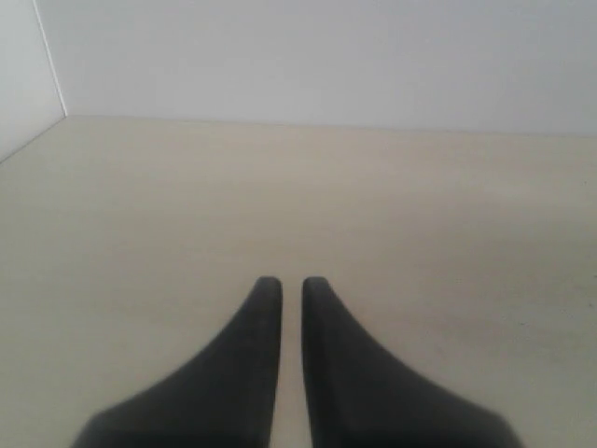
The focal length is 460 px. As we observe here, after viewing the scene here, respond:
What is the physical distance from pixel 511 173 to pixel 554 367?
28.5cm

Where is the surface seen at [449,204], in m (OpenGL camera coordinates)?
(0.163, -0.002, -0.492)

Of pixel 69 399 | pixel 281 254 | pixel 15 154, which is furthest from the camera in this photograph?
pixel 15 154

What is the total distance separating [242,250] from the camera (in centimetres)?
42.8

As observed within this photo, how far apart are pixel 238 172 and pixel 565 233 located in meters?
0.353

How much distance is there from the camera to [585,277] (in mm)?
396

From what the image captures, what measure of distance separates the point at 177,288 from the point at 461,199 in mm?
311

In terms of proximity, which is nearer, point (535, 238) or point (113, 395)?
point (113, 395)

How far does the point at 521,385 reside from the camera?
309mm

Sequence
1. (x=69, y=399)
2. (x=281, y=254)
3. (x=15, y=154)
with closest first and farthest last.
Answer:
1. (x=69, y=399)
2. (x=281, y=254)
3. (x=15, y=154)

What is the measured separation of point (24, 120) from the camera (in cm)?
62.2

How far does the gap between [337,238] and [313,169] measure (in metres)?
0.141

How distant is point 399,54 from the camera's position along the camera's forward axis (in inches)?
23.75

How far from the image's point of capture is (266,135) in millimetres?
641

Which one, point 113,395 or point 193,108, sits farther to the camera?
point 193,108

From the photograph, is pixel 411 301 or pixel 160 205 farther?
pixel 160 205

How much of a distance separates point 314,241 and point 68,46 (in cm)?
46.2

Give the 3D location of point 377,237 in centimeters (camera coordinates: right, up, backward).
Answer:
(7.8, -3.3, -44.5)

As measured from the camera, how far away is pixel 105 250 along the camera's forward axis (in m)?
0.427

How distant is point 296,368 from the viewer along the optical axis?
317 millimetres

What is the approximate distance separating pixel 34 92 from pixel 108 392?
0.491 metres

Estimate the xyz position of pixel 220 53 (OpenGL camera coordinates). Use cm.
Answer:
(-10.4, 20.4, -62.8)

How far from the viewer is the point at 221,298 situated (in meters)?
0.376
